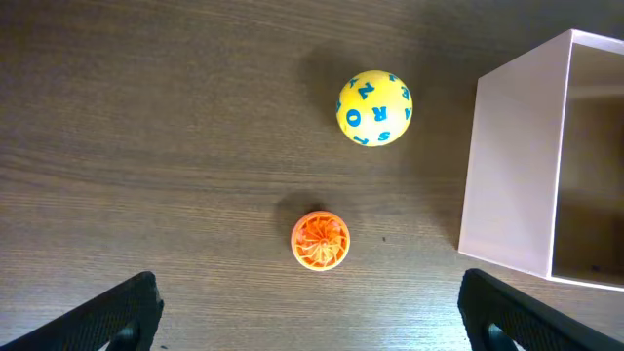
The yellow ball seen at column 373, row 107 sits 18.7 centimetres from the gripper's fingertips.
